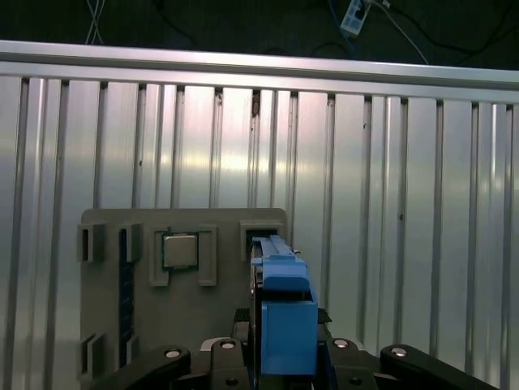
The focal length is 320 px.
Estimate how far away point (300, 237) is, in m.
0.337
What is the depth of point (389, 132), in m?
0.345
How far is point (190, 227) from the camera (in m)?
0.322
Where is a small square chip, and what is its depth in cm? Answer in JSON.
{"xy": [180, 251], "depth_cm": 31.4}
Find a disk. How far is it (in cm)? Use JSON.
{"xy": [284, 309], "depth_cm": 12.1}
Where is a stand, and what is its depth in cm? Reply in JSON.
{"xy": [187, 309], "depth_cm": 32.1}
